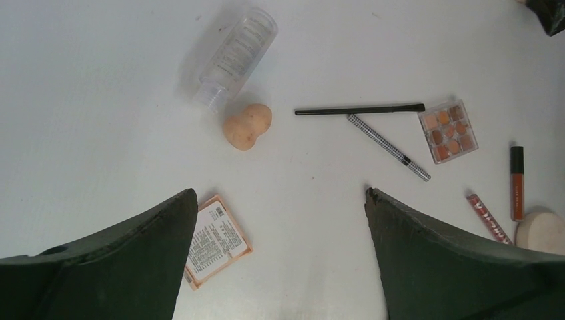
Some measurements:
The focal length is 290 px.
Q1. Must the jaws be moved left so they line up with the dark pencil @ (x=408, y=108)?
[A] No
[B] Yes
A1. A

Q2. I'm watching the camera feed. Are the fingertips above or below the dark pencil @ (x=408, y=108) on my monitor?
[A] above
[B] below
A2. B

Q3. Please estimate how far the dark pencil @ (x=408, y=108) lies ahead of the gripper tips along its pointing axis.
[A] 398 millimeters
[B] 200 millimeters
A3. B

